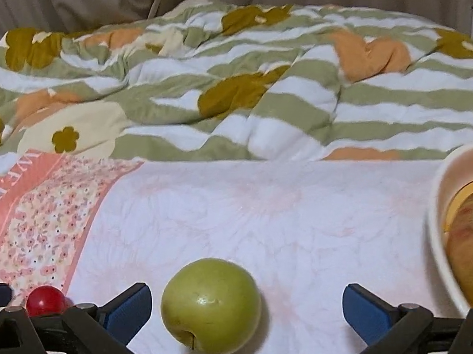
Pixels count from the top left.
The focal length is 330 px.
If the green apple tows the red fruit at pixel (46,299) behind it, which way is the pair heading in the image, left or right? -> Right.
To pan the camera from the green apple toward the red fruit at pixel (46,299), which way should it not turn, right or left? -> Right.
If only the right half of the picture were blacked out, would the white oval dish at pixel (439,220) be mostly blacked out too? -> Yes.
